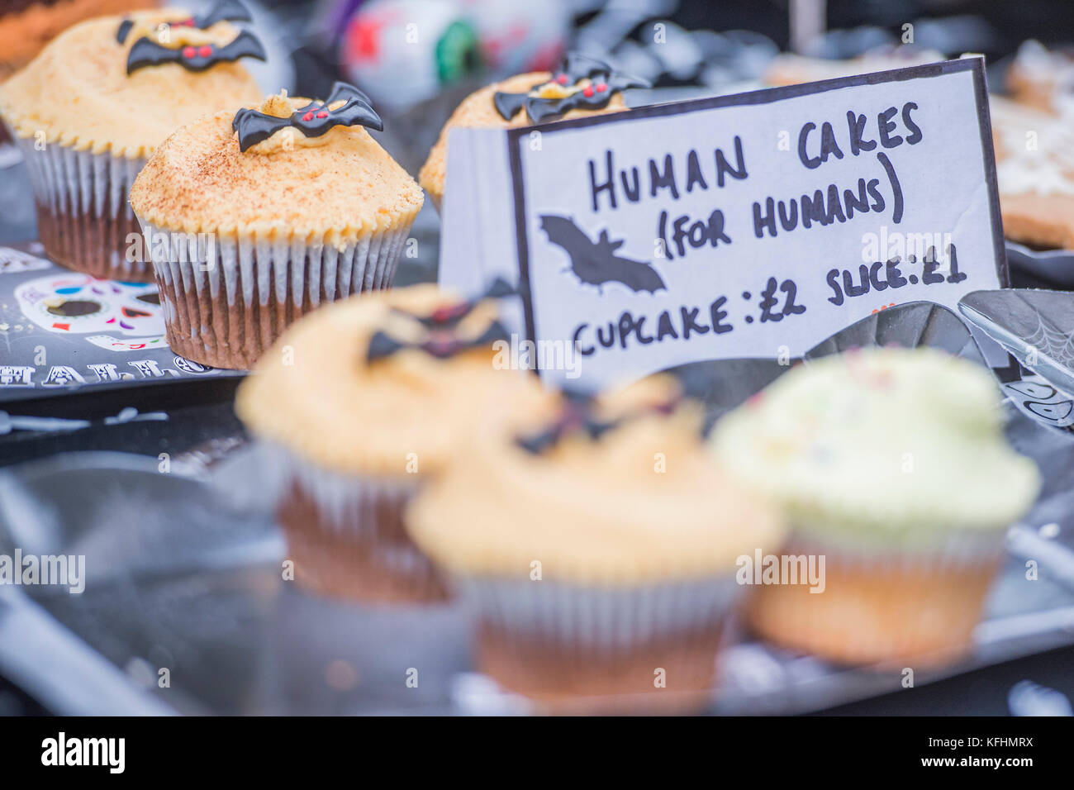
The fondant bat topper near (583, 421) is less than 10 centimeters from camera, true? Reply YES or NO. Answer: NO
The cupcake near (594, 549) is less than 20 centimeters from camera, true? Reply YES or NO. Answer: NO
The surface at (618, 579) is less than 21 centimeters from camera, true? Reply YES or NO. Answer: NO
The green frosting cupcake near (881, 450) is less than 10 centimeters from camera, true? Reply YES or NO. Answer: NO
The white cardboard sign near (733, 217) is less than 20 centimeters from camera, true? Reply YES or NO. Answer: NO
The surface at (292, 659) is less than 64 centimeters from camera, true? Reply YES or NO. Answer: YES
